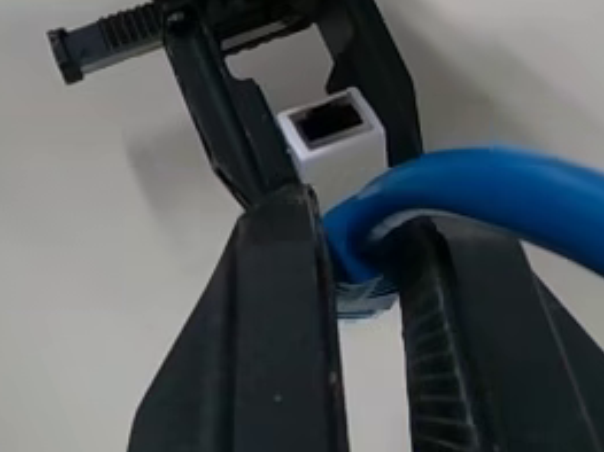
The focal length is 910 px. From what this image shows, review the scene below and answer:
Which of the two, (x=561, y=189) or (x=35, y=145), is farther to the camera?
(x=35, y=145)

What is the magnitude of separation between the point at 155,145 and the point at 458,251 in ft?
0.618

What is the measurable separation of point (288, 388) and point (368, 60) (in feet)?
0.471

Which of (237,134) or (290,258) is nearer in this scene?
(290,258)

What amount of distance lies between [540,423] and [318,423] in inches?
0.62

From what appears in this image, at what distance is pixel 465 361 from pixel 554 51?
20.0 cm

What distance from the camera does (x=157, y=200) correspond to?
242mm

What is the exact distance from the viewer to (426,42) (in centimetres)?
26.4

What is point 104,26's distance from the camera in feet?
0.741

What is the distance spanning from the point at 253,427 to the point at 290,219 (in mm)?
25

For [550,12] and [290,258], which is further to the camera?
[550,12]

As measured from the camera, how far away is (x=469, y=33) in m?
0.264

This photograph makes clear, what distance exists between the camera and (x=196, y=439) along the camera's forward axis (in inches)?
2.56

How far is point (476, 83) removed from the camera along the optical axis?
0.247m

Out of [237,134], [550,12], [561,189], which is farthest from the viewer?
[550,12]

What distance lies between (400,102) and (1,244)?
0.396 ft

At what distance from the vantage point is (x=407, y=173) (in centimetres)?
7.9

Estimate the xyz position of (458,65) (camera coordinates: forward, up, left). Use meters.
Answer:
(0.255, 0.045, -0.044)

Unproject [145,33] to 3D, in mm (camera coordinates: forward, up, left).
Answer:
(226, 49, 40)

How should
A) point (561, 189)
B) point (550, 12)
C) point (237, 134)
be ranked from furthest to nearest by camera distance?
point (550, 12) → point (237, 134) → point (561, 189)

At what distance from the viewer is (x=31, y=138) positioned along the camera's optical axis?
275 millimetres

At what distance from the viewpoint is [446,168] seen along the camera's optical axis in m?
0.073

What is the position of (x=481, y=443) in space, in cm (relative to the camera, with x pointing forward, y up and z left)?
(6.5, -1.5, -1.2)
